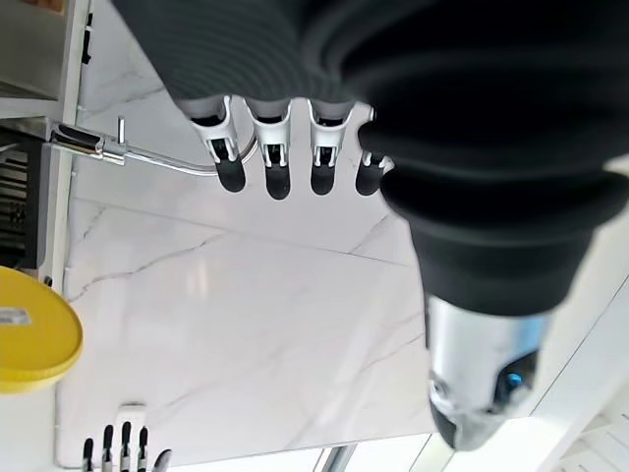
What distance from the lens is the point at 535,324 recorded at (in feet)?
0.239

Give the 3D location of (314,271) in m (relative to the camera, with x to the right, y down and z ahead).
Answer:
(-0.019, 0.054, 0.881)

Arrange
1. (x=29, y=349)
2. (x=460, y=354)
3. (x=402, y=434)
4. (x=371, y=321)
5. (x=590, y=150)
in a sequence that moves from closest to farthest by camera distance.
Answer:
(x=590, y=150) → (x=460, y=354) → (x=29, y=349) → (x=371, y=321) → (x=402, y=434)

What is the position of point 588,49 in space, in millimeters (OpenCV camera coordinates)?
(35, -27, 39)

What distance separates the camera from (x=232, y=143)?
122 millimetres

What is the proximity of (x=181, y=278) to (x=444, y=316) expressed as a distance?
0.767 m

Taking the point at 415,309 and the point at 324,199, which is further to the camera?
the point at 415,309

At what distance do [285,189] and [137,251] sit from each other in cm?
64.4

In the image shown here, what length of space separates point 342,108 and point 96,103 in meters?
0.649

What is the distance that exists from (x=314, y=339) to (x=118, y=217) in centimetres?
63.6

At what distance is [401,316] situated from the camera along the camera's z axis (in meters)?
1.068

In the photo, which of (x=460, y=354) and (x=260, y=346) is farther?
(x=260, y=346)

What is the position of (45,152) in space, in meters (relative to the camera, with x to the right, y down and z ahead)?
(-0.398, -0.145, 0.442)

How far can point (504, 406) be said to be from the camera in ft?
0.322

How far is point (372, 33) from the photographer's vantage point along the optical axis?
4.9 cm

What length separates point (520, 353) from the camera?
0.081 metres

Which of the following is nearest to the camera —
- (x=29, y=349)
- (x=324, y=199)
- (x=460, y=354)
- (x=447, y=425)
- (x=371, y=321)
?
(x=460, y=354)

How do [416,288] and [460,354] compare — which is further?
[416,288]

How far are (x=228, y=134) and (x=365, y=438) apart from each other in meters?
1.450

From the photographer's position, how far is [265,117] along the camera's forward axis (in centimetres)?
13.2

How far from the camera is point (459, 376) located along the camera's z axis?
9.3cm

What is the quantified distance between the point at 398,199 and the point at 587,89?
3.4cm

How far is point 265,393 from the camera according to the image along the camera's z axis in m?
1.011
